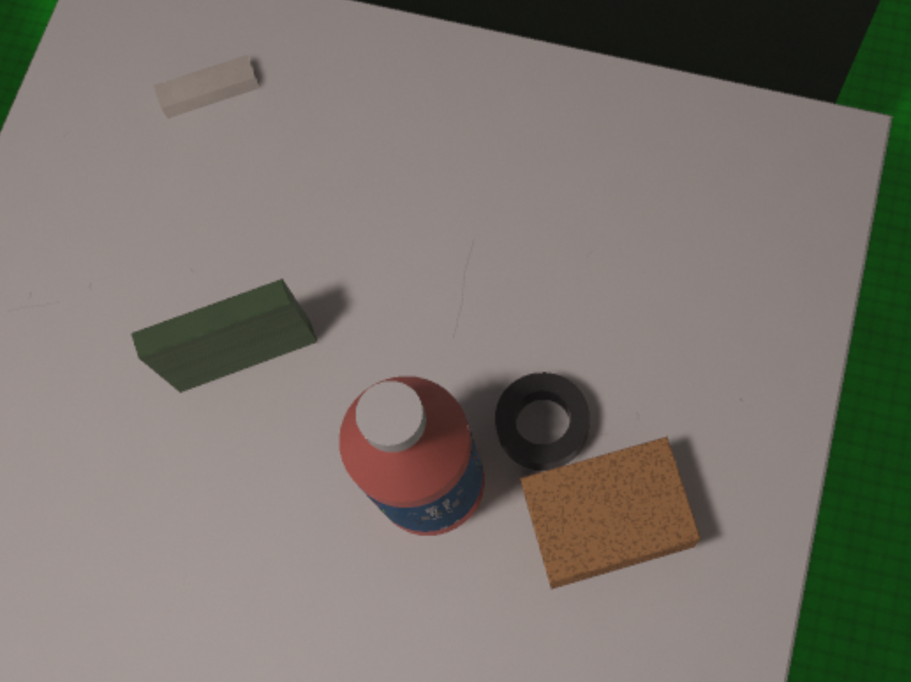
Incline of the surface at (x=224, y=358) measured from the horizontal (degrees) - 90 degrees
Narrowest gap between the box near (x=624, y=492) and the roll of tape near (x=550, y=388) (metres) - 0.006 m
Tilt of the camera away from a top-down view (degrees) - 20 degrees
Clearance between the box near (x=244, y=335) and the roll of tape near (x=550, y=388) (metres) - 0.118 m
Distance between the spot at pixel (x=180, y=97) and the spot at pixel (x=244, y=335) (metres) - 0.187 m
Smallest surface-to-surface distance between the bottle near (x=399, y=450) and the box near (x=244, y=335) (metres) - 0.079 m
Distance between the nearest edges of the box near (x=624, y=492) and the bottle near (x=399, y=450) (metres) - 0.022 m
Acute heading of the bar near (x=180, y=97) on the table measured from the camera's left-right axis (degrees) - 19 degrees
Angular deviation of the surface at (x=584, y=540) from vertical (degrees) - 90 degrees
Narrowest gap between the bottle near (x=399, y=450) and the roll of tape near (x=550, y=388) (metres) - 0.015 m
